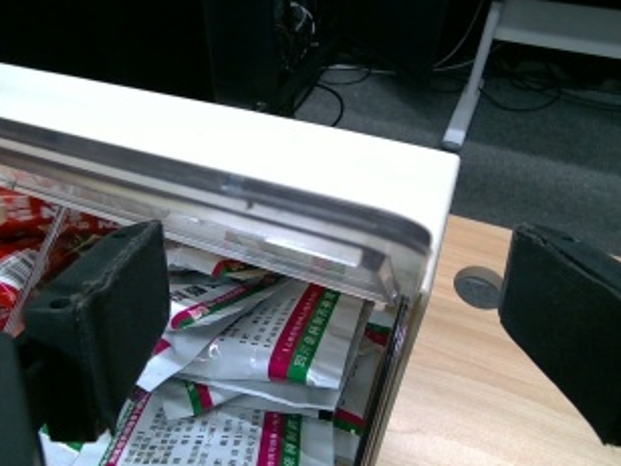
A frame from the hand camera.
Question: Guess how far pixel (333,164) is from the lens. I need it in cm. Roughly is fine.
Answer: 16 cm

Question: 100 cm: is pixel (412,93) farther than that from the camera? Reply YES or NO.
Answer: YES

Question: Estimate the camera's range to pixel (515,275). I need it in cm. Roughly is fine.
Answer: 9 cm

